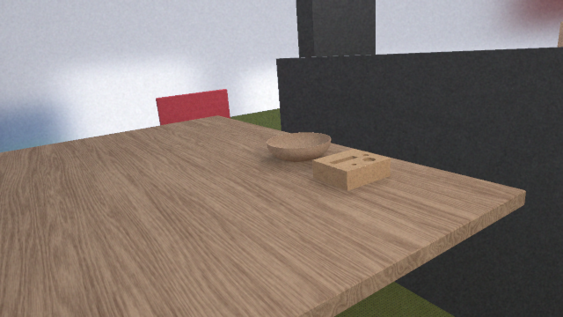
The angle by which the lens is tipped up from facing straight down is 74°.
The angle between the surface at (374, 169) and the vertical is 0°.
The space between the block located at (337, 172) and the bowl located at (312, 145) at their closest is 7 cm.
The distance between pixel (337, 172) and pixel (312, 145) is 28 cm.
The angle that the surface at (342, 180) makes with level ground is 90°.
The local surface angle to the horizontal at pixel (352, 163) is 3°.
